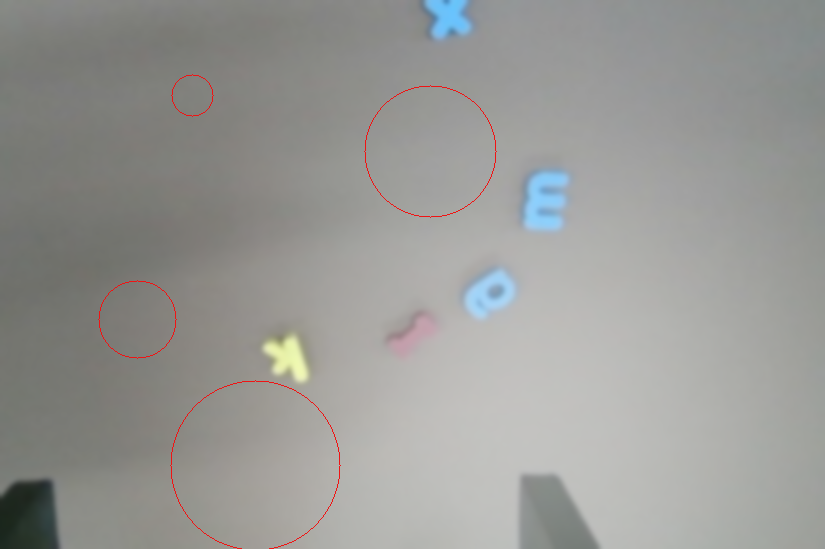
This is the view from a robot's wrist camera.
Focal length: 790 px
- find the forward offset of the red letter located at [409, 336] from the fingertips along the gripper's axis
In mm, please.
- ~337 millimetres
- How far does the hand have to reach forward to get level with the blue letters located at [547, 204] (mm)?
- ~318 millimetres
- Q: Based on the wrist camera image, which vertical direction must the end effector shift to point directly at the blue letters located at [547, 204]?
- Up
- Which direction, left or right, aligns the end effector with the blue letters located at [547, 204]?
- Right
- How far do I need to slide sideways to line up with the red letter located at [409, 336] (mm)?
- 59 millimetres right
